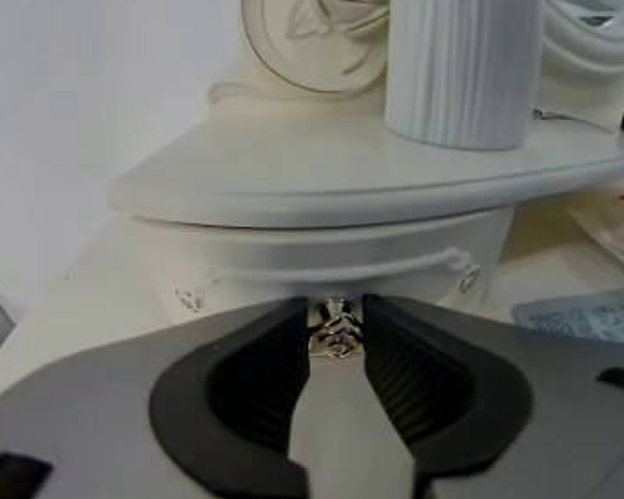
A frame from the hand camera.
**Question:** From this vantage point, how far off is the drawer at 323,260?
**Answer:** 10.6 centimetres

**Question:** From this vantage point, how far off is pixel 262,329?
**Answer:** 8.6 centimetres

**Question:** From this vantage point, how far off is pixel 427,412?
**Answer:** 7.8 centimetres

